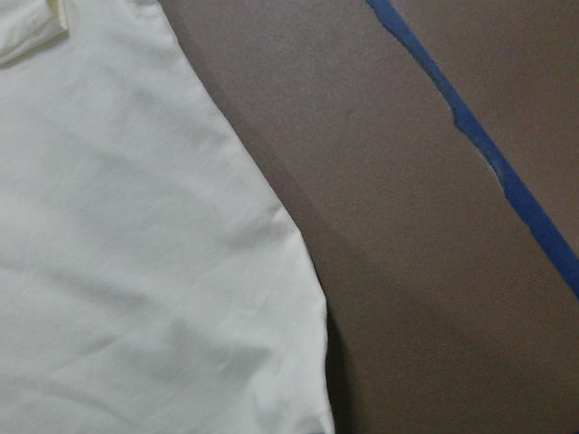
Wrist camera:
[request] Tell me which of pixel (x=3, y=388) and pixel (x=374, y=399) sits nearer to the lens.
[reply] pixel (x=374, y=399)
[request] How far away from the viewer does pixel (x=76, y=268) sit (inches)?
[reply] 9.5 inches
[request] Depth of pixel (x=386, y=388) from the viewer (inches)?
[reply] 7.9 inches
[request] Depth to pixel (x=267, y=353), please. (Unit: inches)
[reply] 8.3 inches
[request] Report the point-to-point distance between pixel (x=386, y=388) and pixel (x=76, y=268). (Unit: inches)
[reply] 6.6 inches
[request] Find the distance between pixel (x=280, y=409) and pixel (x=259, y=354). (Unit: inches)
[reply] 1.0 inches
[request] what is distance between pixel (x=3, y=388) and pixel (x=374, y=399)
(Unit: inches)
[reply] 7.5 inches
